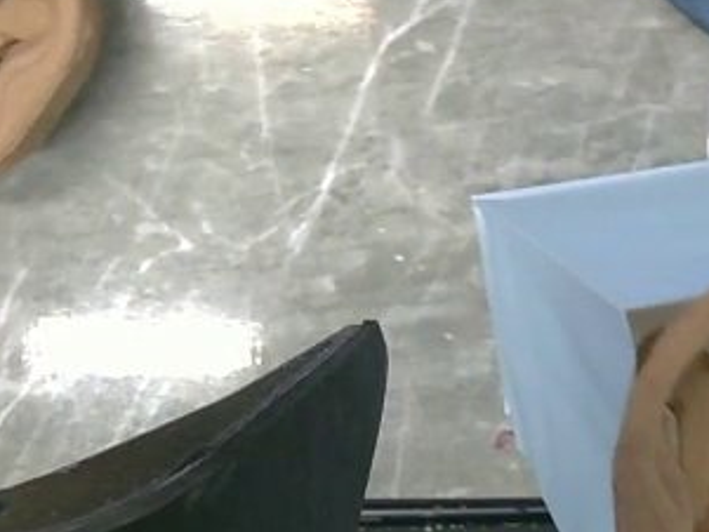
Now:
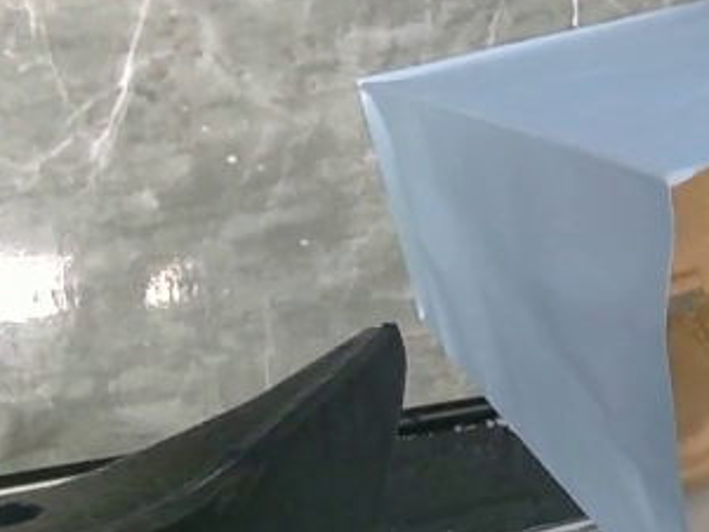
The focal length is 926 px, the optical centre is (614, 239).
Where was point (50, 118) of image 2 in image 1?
[264, 209]
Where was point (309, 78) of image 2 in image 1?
[472, 197]
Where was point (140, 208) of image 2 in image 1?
[320, 290]
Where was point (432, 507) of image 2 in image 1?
out of view
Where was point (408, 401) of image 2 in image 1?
[518, 491]
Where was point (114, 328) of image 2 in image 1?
hidden
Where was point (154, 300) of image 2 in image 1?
hidden
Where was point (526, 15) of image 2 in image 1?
[664, 160]
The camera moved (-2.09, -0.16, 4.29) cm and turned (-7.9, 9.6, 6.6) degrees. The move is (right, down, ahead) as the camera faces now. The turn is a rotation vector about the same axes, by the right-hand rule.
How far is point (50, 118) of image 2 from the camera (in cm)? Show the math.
Match in image 1: (264, 209)
Lens distortion: small
With the camera's turn undone = (264, 209) rotated by (7.9, -9.6, -6.6) degrees = (58, 126)
Disparity in x = 58 − 50 = 8 px, too small to triangulate
Depth by eye ≈ 33.7 cm
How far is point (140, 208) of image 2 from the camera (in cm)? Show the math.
Match in image 1: (320, 290)
Lens distortion: small
With the camera's turn undone = (320, 290) rotated by (7.9, -9.6, -6.6) degrees = (139, 206)
Disparity in y = 206 − 208 = -2 px, too small to triangulate
Depth by eye ≈ 35.6 cm
